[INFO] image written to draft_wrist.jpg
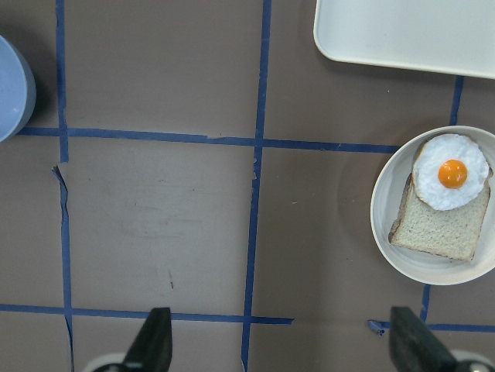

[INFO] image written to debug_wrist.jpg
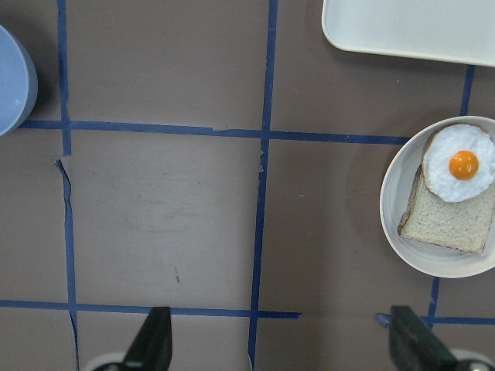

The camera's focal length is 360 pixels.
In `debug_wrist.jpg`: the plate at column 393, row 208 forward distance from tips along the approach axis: 28.8 centimeters
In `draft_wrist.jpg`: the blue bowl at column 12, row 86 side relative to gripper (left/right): left
